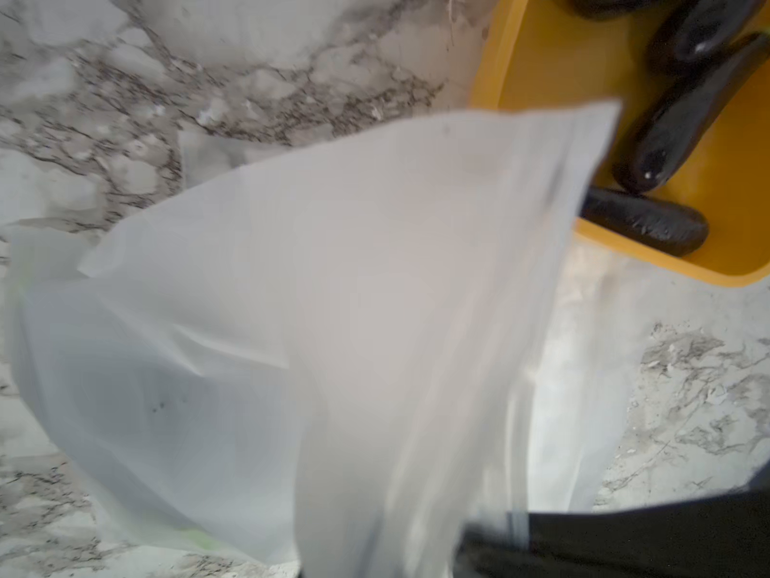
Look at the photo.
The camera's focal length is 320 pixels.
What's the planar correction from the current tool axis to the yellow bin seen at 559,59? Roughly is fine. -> 0.16 meters right, then 0.13 meters up
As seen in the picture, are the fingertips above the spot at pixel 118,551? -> yes
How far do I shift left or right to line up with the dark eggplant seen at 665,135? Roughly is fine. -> 0.23 meters right
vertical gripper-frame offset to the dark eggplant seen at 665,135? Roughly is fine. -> 0.08 meters up
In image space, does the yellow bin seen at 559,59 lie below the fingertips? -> no
